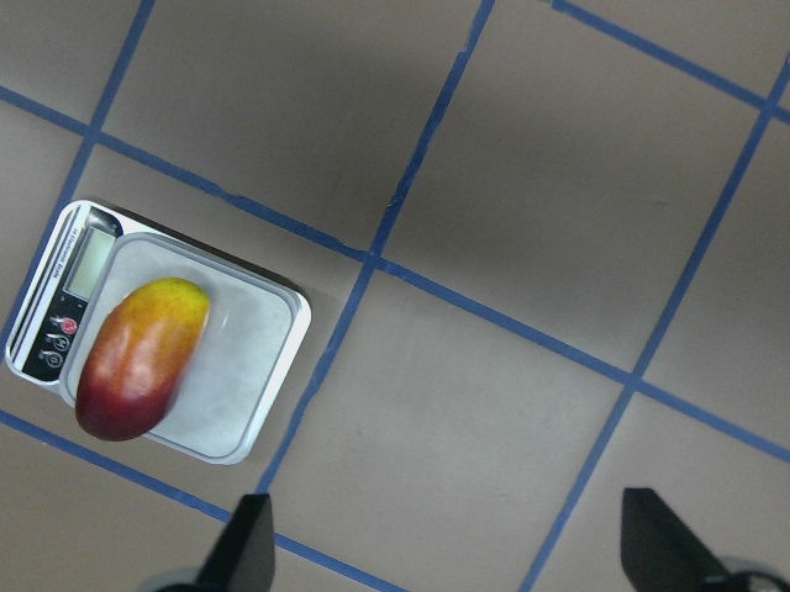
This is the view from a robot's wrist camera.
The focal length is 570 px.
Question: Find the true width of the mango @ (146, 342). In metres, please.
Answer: 0.062m

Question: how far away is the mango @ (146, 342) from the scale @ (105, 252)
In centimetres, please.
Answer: 9.1cm

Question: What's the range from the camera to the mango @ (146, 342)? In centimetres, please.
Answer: 39.5cm

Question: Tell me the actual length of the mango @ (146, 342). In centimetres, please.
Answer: 12.3cm

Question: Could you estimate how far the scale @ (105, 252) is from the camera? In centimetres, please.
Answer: 43.5cm

